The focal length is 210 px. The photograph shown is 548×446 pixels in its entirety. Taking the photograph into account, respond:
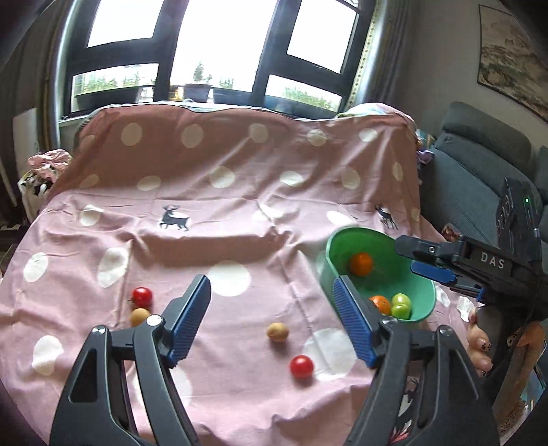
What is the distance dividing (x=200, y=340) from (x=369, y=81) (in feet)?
4.750

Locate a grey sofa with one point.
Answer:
[480,178]

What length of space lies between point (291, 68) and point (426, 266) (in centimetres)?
133.5

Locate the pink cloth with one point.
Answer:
[240, 192]

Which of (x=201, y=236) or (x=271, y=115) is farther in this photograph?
(x=271, y=115)

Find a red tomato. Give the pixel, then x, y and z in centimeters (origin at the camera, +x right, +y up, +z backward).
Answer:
(301, 366), at (3.0, -15.7, -19.4)

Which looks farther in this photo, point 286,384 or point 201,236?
point 201,236

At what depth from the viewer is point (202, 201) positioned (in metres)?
0.460

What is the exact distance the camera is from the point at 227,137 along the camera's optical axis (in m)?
0.563

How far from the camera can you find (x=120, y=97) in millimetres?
806

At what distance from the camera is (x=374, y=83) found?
38.96 inches

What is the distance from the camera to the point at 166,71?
0.791 m

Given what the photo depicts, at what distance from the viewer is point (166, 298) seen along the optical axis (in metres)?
0.252

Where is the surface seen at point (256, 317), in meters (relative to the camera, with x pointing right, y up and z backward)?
(-0.025, -0.125, -0.266)

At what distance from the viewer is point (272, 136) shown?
617 mm

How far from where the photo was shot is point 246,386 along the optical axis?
0.181 m

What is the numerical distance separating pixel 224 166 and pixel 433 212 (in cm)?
74.8

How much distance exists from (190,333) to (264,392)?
0.171 metres

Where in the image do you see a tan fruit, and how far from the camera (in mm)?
(139, 316), 198 mm

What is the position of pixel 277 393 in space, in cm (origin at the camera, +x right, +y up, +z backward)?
(0.3, -18.8, -17.9)

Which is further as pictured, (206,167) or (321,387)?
(206,167)

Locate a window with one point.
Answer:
[212,51]

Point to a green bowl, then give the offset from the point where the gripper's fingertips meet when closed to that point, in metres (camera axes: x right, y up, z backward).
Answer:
(421, 302), offset (0.247, -0.095, -0.142)
